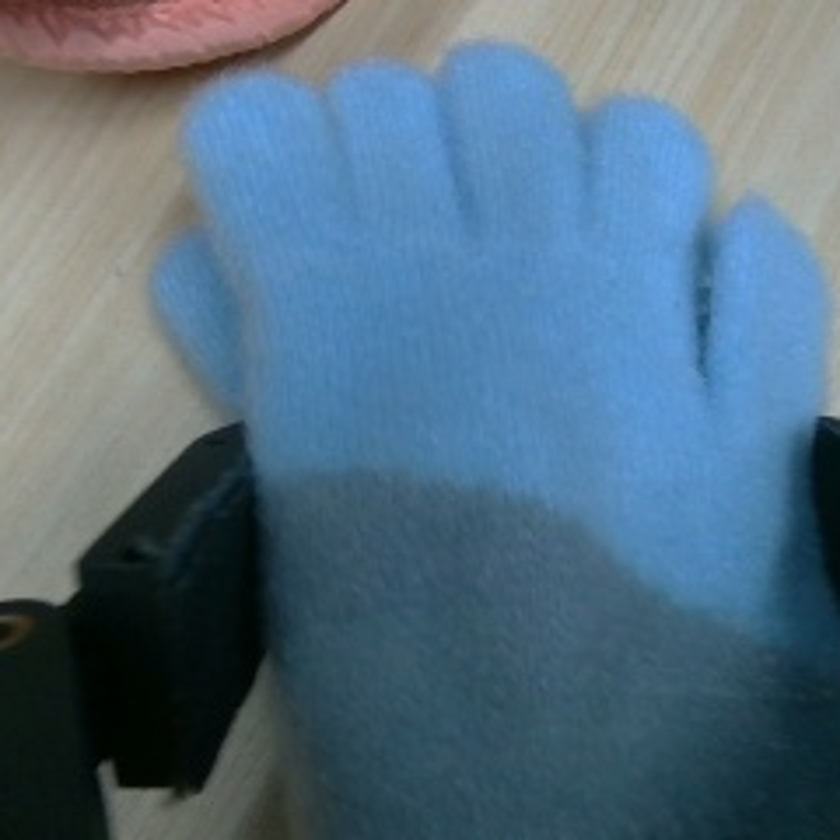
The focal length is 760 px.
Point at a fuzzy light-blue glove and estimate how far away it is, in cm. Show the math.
Pixel: (509, 404)
Edge pixels: (262, 494), (814, 423)
Size in pixels = √((814 - 262)² + (494 - 423)²) = 557 px
Actual size ≈ 6.5 cm
Distance from the camera = focal length × actual size / size in pixels = 760 × 6.5 / 557 = 8.9 cm
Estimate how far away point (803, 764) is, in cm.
7.6
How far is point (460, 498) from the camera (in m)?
0.08
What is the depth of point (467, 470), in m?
0.08
